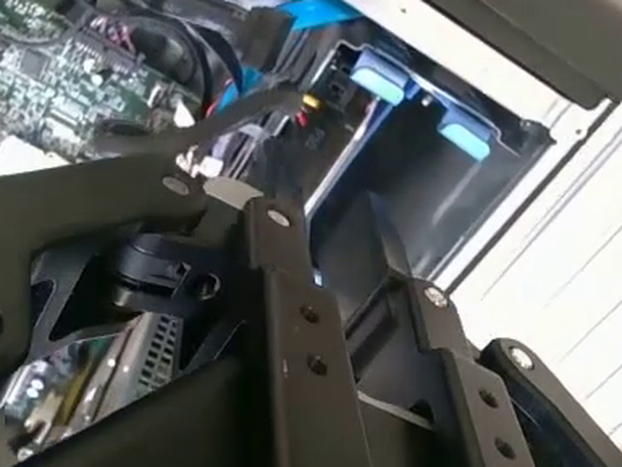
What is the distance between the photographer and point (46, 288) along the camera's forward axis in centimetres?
9.1

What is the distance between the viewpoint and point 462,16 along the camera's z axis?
167 mm

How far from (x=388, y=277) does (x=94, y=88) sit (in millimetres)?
254

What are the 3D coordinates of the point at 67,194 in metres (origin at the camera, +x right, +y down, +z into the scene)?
(-0.036, -0.006, 0.094)

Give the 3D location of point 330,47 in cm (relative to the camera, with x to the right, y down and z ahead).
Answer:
(0.6, -5.5, 18.7)

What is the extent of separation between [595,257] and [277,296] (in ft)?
1.130

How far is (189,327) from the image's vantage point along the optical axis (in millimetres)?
111

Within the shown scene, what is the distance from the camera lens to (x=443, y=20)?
0.168 m

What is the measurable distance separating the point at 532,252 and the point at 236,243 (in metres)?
0.313

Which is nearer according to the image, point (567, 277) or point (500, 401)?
point (500, 401)

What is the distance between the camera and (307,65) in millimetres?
194

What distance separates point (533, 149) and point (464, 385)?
0.119m

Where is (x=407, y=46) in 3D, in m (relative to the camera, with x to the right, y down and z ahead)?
(0.029, -0.055, 0.188)

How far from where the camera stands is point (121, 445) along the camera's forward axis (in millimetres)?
68

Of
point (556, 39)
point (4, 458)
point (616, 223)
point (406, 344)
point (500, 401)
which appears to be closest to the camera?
point (4, 458)

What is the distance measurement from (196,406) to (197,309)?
0.034 m

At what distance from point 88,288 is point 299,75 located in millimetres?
116

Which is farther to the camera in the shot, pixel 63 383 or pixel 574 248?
pixel 63 383

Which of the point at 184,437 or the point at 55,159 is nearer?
the point at 184,437

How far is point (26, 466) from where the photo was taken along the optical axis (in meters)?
0.062

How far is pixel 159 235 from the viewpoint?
10.4 centimetres

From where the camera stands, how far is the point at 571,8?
0.546 feet

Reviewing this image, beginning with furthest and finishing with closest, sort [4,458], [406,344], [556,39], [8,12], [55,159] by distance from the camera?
[55,159]
[8,12]
[556,39]
[406,344]
[4,458]
